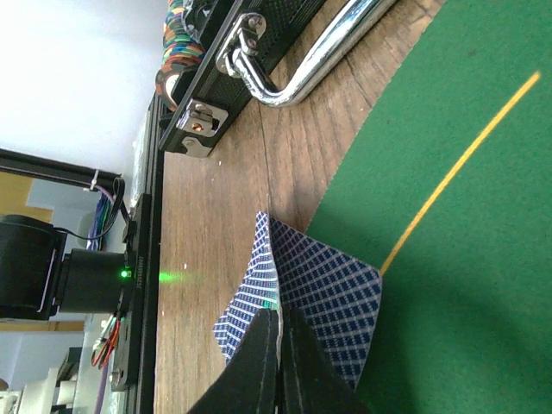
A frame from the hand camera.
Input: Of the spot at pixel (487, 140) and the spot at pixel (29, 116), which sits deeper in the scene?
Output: the spot at pixel (29, 116)
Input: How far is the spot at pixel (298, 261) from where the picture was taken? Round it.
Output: 5 inches
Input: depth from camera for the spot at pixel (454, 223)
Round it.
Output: 3 inches
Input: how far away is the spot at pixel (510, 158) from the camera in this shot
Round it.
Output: 3 inches
